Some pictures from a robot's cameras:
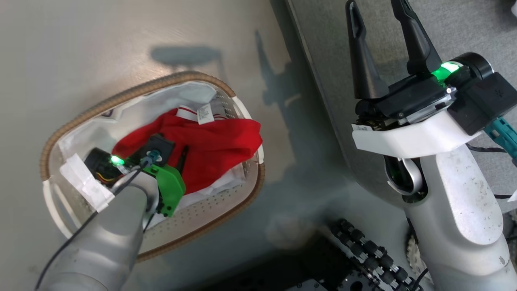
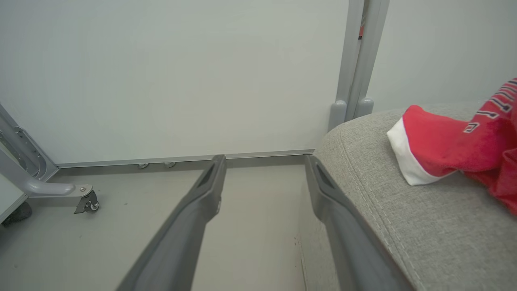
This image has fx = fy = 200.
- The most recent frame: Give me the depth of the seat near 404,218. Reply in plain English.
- As far as I can tell, the seat near 404,218 is 14.5 cm from the camera.
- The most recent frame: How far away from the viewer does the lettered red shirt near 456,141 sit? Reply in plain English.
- From the lens, the lettered red shirt near 456,141 is about 13.8 cm away.
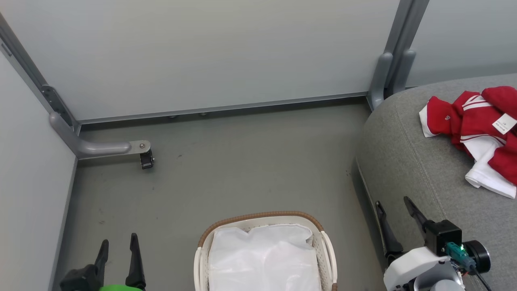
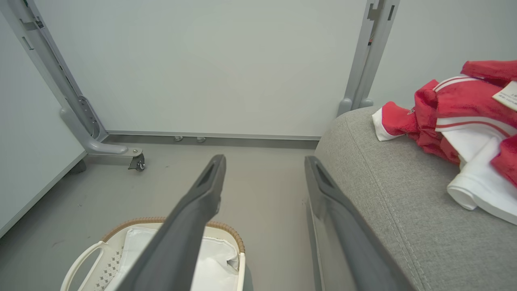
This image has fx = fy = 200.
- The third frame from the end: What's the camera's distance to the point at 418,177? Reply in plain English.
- From where the picture was taken, the point at 418,177 is about 15.2 cm away.
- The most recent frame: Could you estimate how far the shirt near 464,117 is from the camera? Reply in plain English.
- The camera's distance to the shirt near 464,117 comes out to 20.5 cm.
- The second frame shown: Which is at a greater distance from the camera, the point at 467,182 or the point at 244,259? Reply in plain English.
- Of the pair the point at 467,182 and the point at 244,259, the one farther out is the point at 244,259.
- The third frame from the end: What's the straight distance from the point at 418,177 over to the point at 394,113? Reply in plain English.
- From the point at 418,177 to the point at 394,113 it is 12.9 cm.
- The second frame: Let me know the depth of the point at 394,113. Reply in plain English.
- From the lens, the point at 394,113 is about 25.0 cm away.
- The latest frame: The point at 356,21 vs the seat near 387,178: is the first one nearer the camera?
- no
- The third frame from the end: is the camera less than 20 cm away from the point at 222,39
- no
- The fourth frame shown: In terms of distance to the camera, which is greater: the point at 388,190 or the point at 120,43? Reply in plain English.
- Between the point at 120,43 and the point at 388,190, the one that lies farther from the camera is the point at 120,43.
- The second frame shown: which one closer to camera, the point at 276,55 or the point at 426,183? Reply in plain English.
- Between the point at 276,55 and the point at 426,183, the one closer to the camera is the point at 426,183.
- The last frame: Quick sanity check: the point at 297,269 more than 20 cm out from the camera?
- yes
